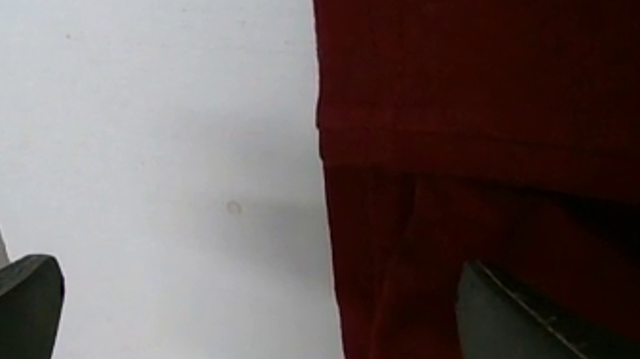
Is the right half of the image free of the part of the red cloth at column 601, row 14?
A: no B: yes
A: no

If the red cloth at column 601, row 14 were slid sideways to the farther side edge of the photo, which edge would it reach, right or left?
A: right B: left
B: left

